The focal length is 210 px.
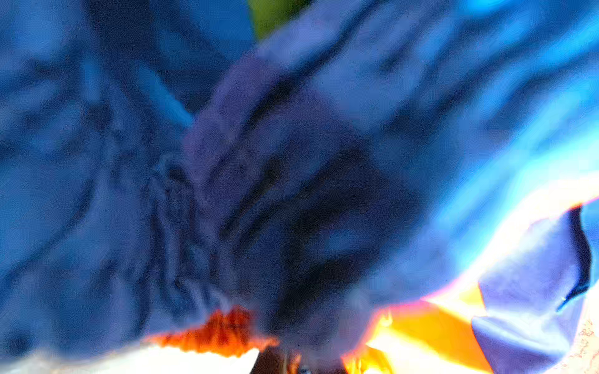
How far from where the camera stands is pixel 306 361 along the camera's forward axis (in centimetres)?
6.8

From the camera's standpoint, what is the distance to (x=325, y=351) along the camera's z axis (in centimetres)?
6.6

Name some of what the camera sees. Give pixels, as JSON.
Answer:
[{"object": "rainbow shorts", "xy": [292, 162]}]

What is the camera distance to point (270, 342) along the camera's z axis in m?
0.072

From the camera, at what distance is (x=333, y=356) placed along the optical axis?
0.217ft
